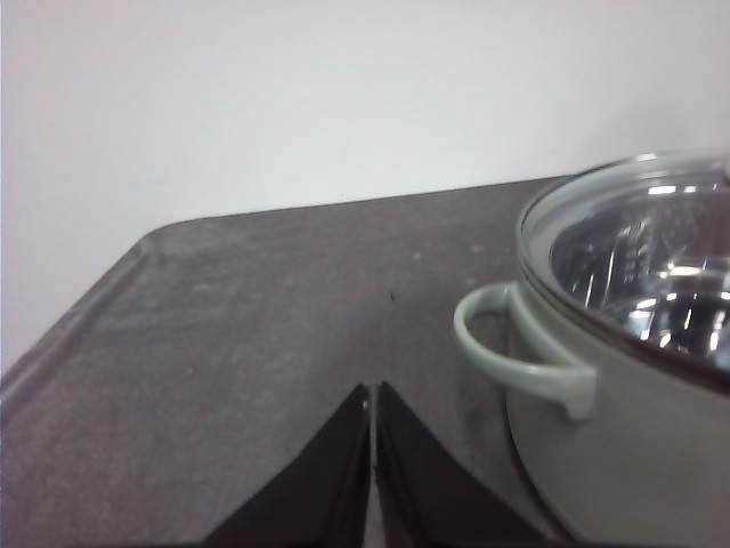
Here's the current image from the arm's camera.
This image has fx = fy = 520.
If you stretched a string from the surface at (x=365, y=225) straight to the pale green steamer @ (x=640, y=378), how long would it be?
(A) 287 mm (B) 1764 mm (C) 963 mm (D) 525 mm
(D) 525 mm
Depth to the surface at (x=459, y=243), please.
(A) 595 mm (B) 314 mm
(A) 595 mm
In terms of distance to the camera, which is greater: the surface at (x=338, y=445) or the pale green steamer @ (x=640, y=378)?
(A) the surface at (x=338, y=445) (B) the pale green steamer @ (x=640, y=378)
(B) the pale green steamer @ (x=640, y=378)
Along the viewing direction, how far away is the surface at (x=390, y=90)?
(A) 693 mm (B) 209 mm (C) 380 mm (D) 1262 mm
(A) 693 mm
what depth is the surface at (x=586, y=34) at
(A) 658 mm (B) 1428 mm
(A) 658 mm
Determine whether the surface at (x=365, y=225) or the surface at (x=254, y=394) is closer to the camera.
(A) the surface at (x=254, y=394) (B) the surface at (x=365, y=225)
(A) the surface at (x=254, y=394)
